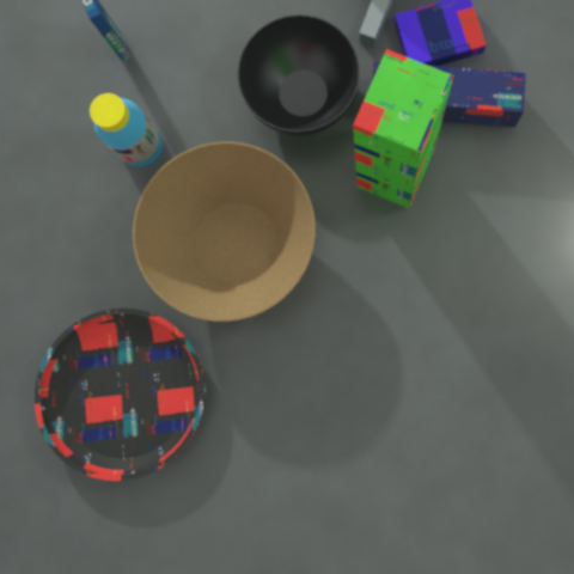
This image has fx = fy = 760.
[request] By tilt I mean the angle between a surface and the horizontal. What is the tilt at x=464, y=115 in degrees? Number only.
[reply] 90
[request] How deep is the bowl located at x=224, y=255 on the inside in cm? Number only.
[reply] 6
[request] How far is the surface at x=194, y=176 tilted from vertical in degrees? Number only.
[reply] 35
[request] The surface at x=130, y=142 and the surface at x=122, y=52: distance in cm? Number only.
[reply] 12
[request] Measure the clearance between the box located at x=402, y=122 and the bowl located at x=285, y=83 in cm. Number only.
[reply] 3
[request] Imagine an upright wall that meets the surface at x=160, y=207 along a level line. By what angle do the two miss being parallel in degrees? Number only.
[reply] 33
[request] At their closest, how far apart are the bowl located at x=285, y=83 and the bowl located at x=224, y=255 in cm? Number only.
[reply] 3
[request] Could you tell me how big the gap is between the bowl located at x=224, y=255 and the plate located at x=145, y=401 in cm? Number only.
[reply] 3
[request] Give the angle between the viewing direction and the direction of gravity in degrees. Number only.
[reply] 10
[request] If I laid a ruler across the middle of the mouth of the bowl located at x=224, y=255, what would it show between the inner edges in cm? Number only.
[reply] 16
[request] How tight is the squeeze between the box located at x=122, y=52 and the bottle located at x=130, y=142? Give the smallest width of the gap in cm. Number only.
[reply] 7
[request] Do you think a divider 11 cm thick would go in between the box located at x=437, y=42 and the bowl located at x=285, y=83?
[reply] No
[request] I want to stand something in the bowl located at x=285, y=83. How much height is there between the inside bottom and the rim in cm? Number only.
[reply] 5
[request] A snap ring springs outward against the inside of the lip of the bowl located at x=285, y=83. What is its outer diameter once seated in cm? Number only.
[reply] 11
